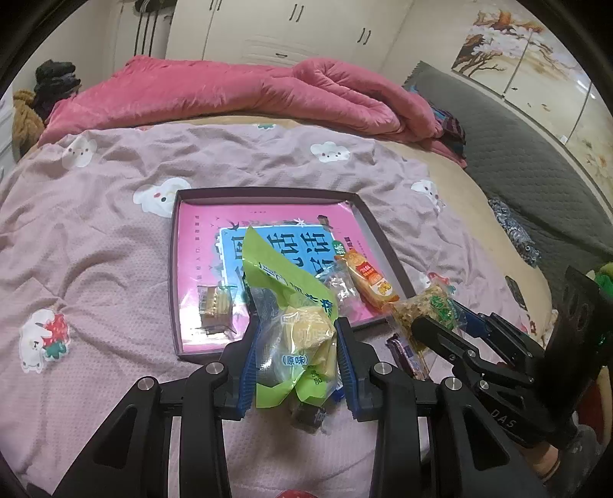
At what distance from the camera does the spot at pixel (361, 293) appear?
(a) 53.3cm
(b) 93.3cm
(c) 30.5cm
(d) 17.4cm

(c)

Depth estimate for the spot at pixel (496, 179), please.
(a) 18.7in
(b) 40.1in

(b)

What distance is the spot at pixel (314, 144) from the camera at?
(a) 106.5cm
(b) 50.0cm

(b)

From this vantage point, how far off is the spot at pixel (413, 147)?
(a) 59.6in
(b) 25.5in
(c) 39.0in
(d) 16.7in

(c)

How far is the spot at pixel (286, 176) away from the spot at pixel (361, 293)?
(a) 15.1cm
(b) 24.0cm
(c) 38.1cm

(b)

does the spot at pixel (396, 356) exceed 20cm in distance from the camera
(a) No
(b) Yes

(b)

